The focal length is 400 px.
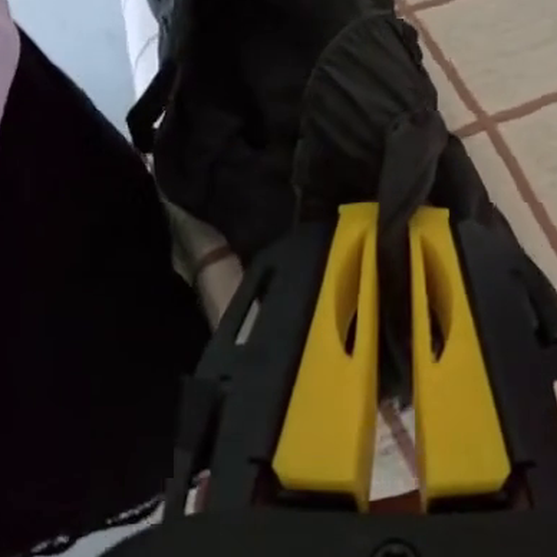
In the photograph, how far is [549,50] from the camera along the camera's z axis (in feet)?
1.177

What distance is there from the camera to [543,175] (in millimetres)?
337

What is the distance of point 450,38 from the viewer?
0.409 m

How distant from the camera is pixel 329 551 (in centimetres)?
4.8

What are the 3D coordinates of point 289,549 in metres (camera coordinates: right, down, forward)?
(-0.001, 0.037, 0.050)

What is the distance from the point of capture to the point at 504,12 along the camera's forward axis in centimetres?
39.0

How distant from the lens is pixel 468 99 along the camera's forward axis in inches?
15.10

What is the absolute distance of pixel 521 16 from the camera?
1.248ft

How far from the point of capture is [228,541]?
0.172 ft

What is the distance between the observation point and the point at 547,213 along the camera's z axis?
1.078 feet
